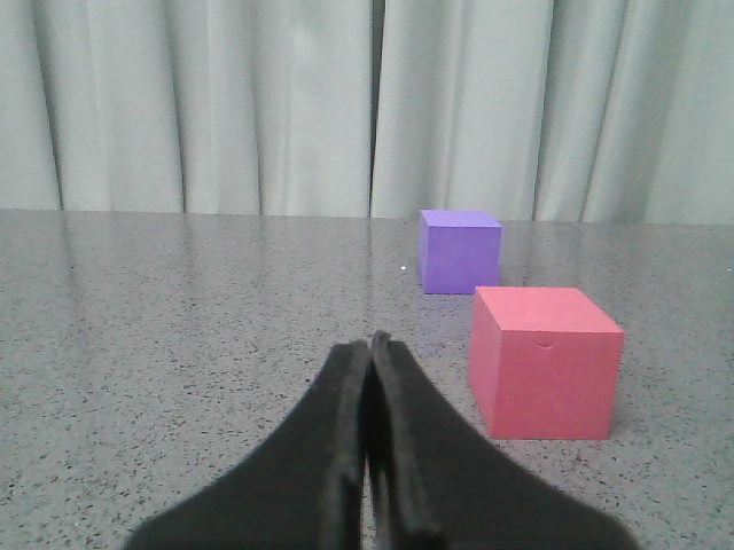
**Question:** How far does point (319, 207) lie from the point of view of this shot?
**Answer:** about 72.2 cm

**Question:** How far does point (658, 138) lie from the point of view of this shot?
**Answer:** about 69.5 cm

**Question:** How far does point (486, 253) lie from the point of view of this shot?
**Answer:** about 46.8 cm

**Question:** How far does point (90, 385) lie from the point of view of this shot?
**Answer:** about 32.8 cm

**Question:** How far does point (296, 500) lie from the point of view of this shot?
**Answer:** about 6.0 cm

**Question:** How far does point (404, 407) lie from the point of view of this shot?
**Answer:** about 8.5 cm

